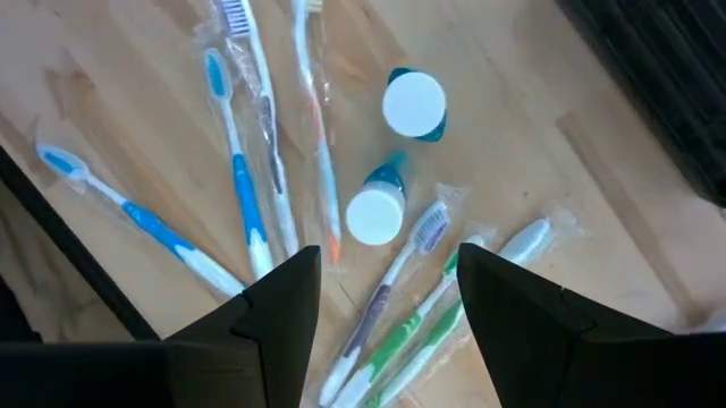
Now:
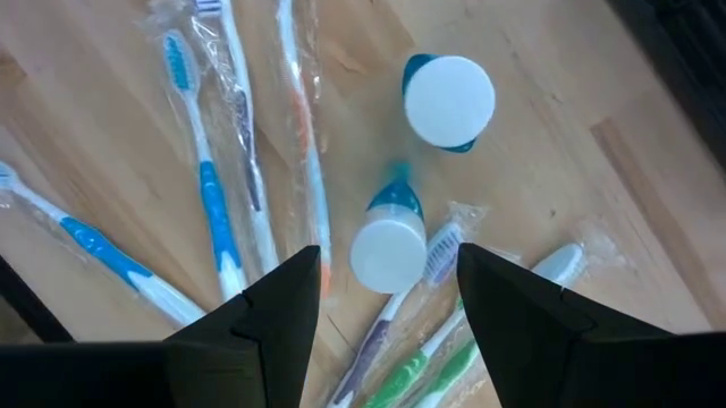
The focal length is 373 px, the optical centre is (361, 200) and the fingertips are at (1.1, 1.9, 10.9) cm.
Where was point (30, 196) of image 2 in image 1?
[97, 184]
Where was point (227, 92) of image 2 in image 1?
[255, 97]
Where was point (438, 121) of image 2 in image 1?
[407, 118]
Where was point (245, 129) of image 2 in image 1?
[269, 127]
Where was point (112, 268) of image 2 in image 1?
[162, 242]
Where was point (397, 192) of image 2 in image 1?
[385, 172]
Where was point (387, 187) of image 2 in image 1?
[378, 168]
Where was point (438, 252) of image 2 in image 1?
[426, 225]
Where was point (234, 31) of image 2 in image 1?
[259, 48]
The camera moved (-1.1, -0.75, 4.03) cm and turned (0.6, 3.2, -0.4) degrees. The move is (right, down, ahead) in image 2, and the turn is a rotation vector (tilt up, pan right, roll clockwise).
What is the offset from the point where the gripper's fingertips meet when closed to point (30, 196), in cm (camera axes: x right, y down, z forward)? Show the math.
In image 1: (97, 184)
Lens distortion: small
Without the rotation = (97, 184) rotated by (-0.6, -3.2, 0.4) degrees = (65, 185)
Shift in x = 65 - 30 = 35 px
Pixels from centre = 65 - 361 = -296 px
Depth = (focal length * move right - pixels from centre * move ahead) / shift = (373 * (-1.1) - (-296) * 4.03) / 35 = (-410.3 - (-1192.88)) / 35 = 782.58 / 35 = 22.4 cm
Right of the camera ~ -20.2 cm
Down from the camera ~ -0.2 cm
From the fingertips = (right, down, depth) - fingertips = (-20.2, -0.2, 22.4) - (1.1, 1.9, 10.9) = (-21.3, -2.1, 11.5) cm
Between the fingers? no
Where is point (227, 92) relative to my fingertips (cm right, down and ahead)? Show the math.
In image 1: (255, 97)
Lens distortion: small
Without the rotation = (255, 97) rotated by (-0.6, -3.2, 0.4) degrees = (233, 99)
Shift in y = 99 - 92 = 7 px, too small to triangulate
Depth ~ 18.3 cm
Right of the camera = (x - centre x) * depth / focal length = (227 - 361) * 18.3 / 373 = -6.6 cm
Down from the camera = (y - centre y) * depth / focal length = (92 - 200) * 18.3 / 373 = -5.3 cm
From the fingertips = (right, down, depth) - fingertips = (-6.6, -5.3, 18.3) - (1.1, 1.9, 10.9) = (-7.7, -7.2, 7.4) cm
Between the fingers? no
